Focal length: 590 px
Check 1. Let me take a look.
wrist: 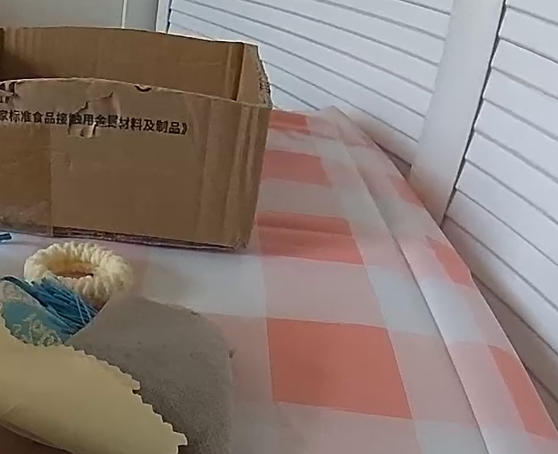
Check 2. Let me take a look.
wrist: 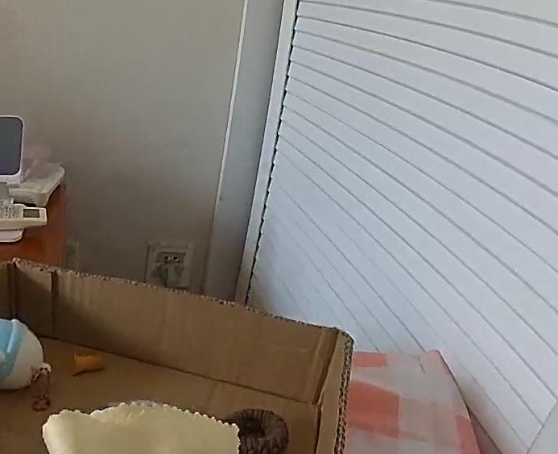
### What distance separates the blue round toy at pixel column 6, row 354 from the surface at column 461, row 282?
0.390 m.

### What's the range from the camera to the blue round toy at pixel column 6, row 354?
0.336 m.

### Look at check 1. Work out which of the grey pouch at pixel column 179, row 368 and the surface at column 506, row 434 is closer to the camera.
The grey pouch at pixel column 179, row 368.

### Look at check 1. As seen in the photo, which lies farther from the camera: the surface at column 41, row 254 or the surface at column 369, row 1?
The surface at column 369, row 1.

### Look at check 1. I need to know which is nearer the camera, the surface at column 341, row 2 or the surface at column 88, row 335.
The surface at column 88, row 335.

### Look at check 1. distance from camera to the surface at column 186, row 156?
0.275 m.

